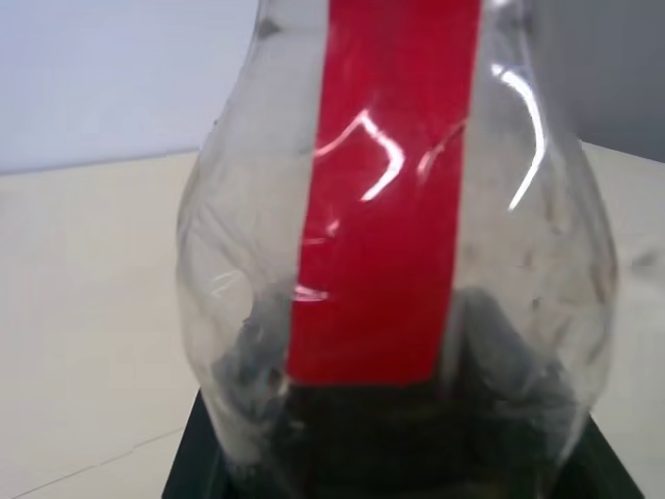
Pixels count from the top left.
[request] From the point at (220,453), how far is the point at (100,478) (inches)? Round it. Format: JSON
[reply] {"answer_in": 5}
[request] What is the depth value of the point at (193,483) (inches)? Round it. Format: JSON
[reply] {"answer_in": 2}
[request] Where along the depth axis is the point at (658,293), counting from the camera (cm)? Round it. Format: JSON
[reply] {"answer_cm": 27}
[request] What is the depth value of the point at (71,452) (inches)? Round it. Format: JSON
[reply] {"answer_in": 7}
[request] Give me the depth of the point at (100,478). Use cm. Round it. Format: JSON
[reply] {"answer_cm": 16}
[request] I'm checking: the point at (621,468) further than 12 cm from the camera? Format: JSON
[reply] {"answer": false}
